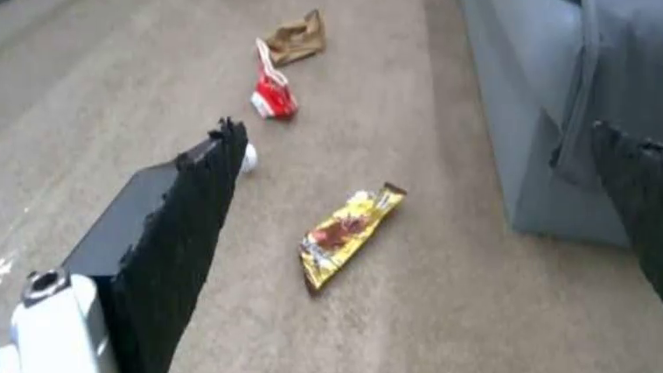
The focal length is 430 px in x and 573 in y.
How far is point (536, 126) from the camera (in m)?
0.63
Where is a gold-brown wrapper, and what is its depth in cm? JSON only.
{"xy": [331, 243], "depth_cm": 64.5}
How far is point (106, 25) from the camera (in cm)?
107.8
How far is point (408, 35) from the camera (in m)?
1.23
